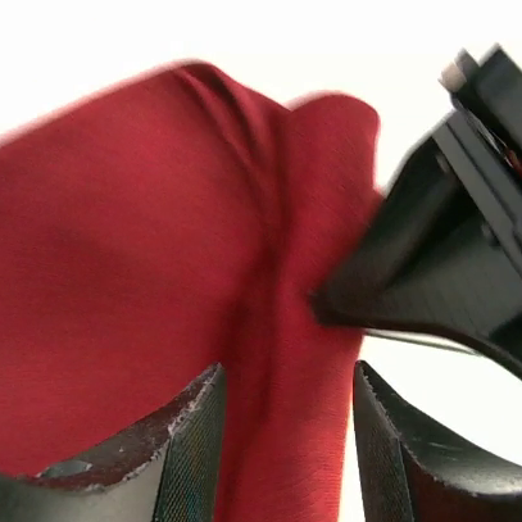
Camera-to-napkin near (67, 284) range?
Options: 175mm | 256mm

175mm

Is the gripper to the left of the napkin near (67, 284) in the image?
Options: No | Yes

No

